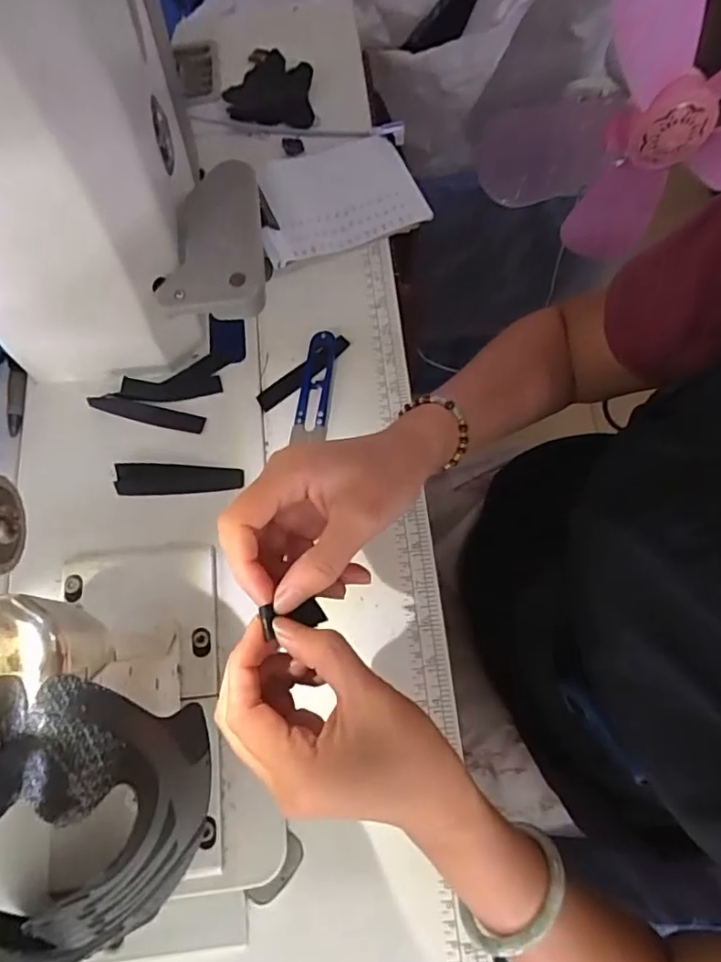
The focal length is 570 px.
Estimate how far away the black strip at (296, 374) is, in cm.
45.0
